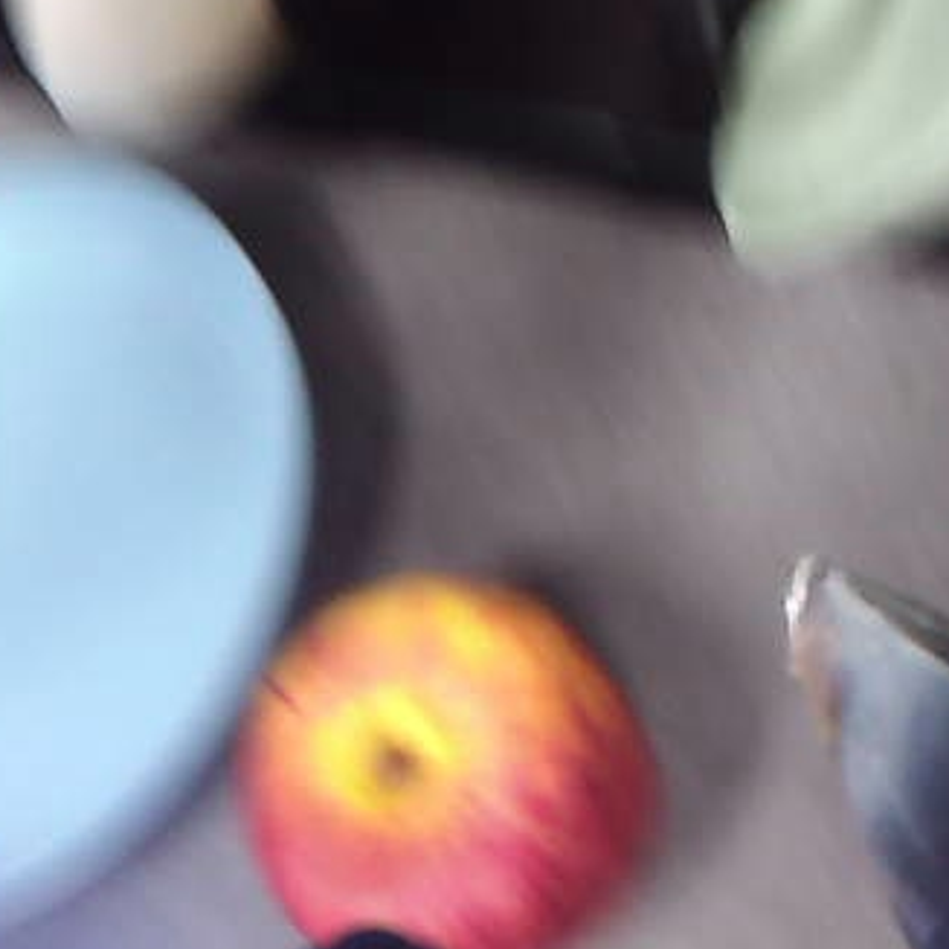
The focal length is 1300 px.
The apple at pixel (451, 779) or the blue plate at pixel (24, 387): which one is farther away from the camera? The blue plate.
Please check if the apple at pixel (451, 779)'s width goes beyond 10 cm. No.
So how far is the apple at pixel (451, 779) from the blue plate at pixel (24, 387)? 0.183 m.
